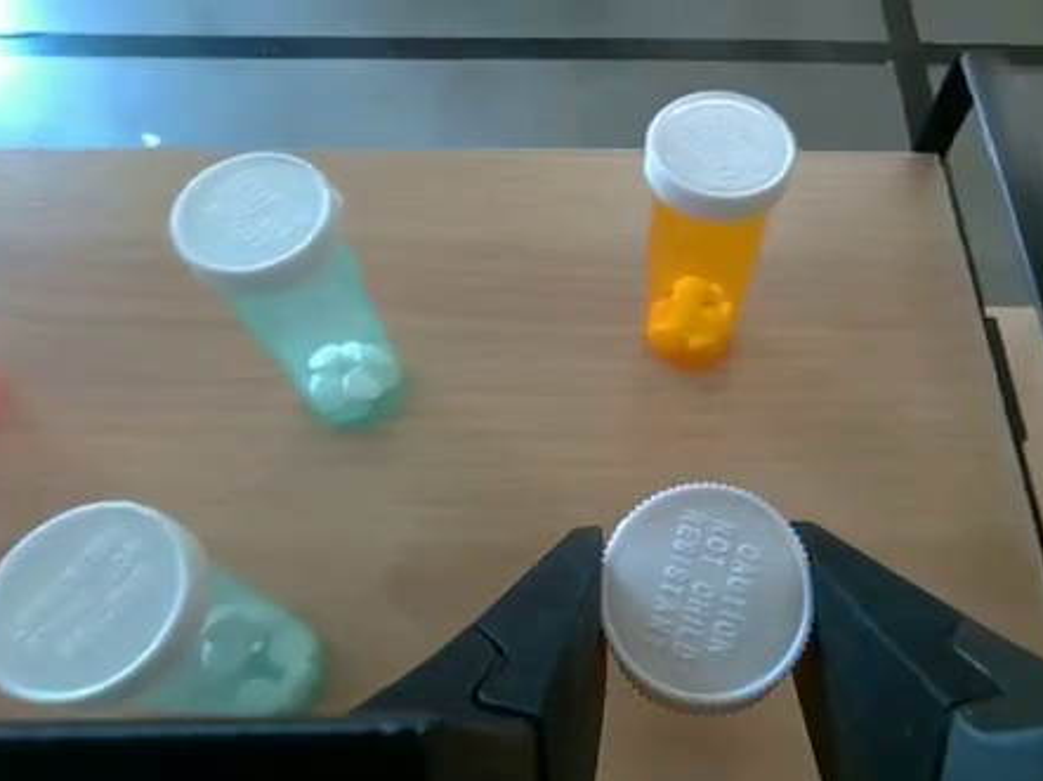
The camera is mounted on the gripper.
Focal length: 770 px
### Would it be a mistake to describe the orange bottle seen at (720, 149) as being to the right of the white ribbed cap seen at (253, 220) in this photo?
no

### If you nudge a selection box from the orange bottle seen at (720, 149) to the white ribbed cap seen at (253, 220) on this image using arrow keys, do you press right or left?
left

